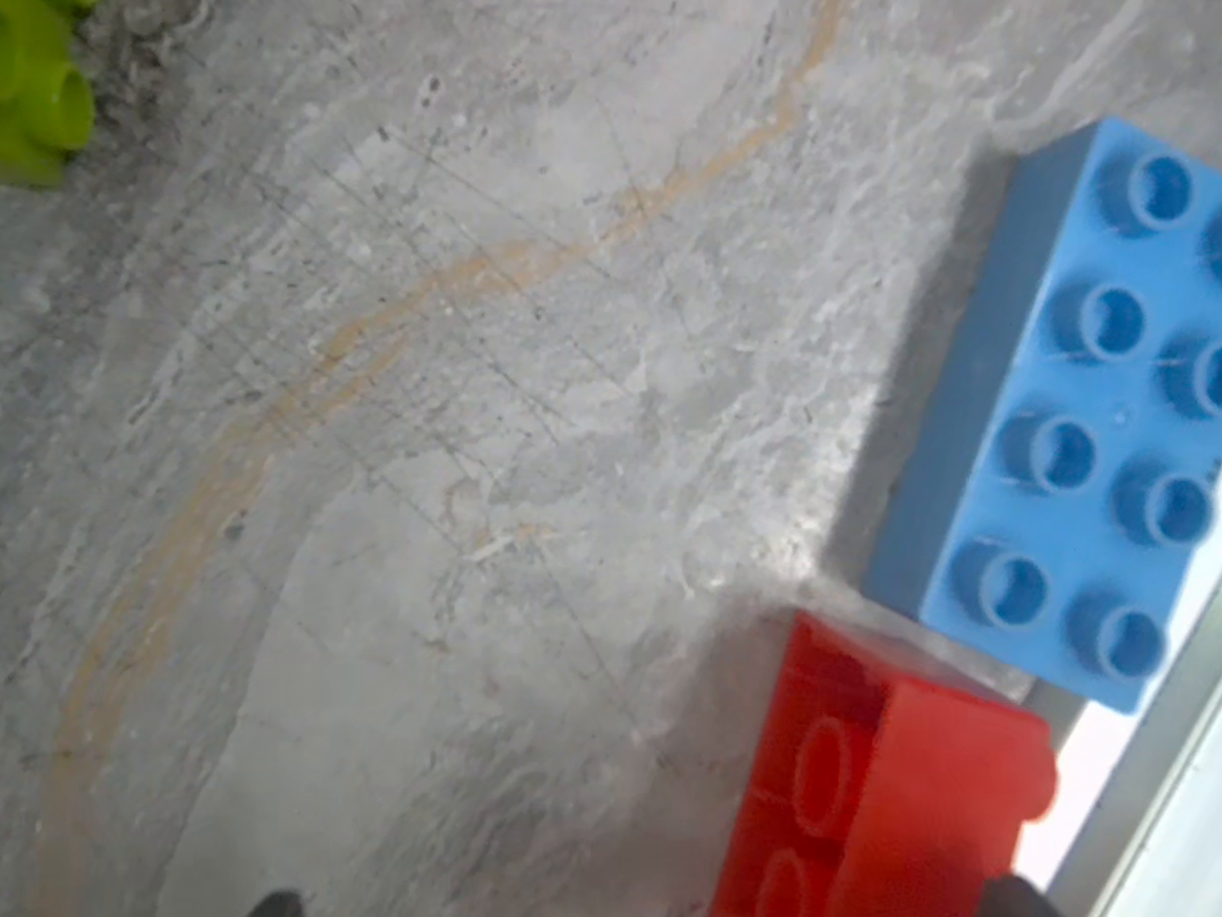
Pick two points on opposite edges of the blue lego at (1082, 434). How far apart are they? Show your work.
Real span ≈ 6.1 cm
Edge pixels: (998, 660), (1186, 156)
Span in pixels = √((1186 − 998)² + (660 − 156)²) = 538 px
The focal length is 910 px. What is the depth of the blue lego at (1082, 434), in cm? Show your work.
Distance from the camera = focal length × real span / span in pixels = 910 × 6.1 / 538 = 10.3 cm
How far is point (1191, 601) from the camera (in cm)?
13.8
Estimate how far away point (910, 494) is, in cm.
12.4
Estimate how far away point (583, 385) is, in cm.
12.3
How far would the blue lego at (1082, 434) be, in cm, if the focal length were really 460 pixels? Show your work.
Distance from the camera = focal length × real span / span in pixels = 460 × 6.1 / 538 = 5.2 cm
